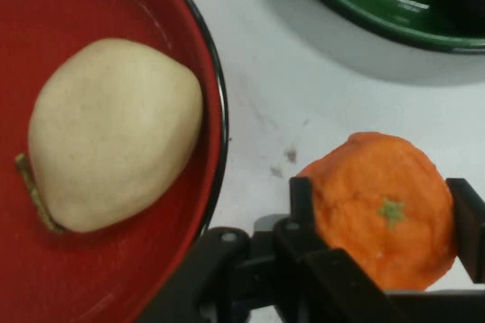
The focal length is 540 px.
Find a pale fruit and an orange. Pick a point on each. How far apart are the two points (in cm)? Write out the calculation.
Pale fruit: pixel (113, 134), depth ≈ 22.6 cm
Orange: pixel (384, 221), depth ≈ 15.9 cm
Difference in the image plane ≈ 10.2 cm
Depth difference = 22.6 − 15.9 = 6.7 cm
Total distance = √(difference in the image plane² + depth difference²) = √(10.2² + 6.7²) = 12.2 cm
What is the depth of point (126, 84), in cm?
22.9
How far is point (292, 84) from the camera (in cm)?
29.1
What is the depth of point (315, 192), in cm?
16.6
